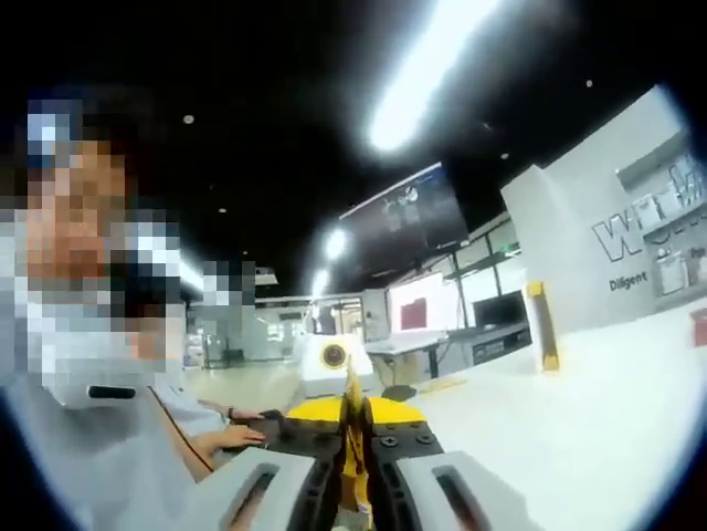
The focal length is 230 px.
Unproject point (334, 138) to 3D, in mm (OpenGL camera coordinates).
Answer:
(-213, 1429, -1933)

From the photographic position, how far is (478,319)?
3.565 meters

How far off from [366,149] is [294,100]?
94.0 cm

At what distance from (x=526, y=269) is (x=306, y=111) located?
300.3 cm

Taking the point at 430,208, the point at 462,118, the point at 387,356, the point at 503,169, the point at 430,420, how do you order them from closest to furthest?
the point at 430,420 → the point at 387,356 → the point at 430,208 → the point at 462,118 → the point at 503,169

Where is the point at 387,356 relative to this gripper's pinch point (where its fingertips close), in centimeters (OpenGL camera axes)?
(8.1, -15.5, -54.5)

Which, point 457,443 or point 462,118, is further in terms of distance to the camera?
point 462,118

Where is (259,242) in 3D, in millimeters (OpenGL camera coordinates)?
(-1608, 719, -3592)

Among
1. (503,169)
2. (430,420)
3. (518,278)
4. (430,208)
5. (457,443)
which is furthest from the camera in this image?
(518,278)

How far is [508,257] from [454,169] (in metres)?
1.827

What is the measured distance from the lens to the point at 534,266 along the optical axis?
2.264m

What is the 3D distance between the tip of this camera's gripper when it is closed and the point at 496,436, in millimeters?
285

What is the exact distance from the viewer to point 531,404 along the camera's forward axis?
0.982 feet

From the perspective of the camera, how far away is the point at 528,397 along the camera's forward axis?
0.332 meters

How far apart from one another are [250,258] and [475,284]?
4.326 m

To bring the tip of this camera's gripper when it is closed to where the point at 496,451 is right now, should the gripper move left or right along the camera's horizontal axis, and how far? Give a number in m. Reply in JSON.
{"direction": "right", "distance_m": 0.173}

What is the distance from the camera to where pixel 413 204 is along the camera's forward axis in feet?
2.877

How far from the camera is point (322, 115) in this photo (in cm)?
163.6

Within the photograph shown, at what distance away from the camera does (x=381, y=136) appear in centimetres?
170.4

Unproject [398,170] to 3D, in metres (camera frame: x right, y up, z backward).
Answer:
(0.493, 1.352, -2.472)

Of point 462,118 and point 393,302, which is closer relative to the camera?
point 393,302

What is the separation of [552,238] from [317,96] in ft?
9.307

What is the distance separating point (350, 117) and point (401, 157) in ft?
2.604

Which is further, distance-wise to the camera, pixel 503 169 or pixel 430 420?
pixel 503 169

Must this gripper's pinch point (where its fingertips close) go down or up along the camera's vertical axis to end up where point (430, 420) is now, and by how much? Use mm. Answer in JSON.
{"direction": "down", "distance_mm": 197}

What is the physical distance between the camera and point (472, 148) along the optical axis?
2.099 m

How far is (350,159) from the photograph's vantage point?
2.245 metres
